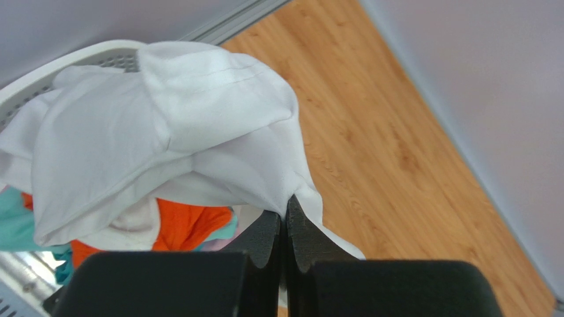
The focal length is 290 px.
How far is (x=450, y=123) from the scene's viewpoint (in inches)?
28.01

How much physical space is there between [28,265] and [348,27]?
0.687m

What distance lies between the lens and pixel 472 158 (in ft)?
2.405

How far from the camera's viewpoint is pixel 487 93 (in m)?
0.611

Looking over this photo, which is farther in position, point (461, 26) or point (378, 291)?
point (461, 26)

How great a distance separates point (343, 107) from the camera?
59.8 centimetres

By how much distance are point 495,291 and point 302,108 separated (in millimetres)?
697

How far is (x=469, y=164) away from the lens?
2.423 feet

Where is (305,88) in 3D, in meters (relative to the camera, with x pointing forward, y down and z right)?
(0.566, -0.144, 0.038)

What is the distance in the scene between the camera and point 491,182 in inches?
29.26

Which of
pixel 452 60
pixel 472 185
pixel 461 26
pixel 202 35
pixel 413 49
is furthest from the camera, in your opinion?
pixel 472 185

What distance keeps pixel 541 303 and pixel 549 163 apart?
46.8cm

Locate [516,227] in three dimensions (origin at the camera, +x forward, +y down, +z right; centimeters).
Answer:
(77.9, 18.3, 63.5)

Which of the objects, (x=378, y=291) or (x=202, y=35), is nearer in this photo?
(x=378, y=291)

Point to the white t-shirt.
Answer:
(165, 125)

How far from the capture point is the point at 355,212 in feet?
1.918

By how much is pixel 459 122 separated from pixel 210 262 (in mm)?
806

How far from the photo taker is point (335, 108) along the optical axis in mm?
589
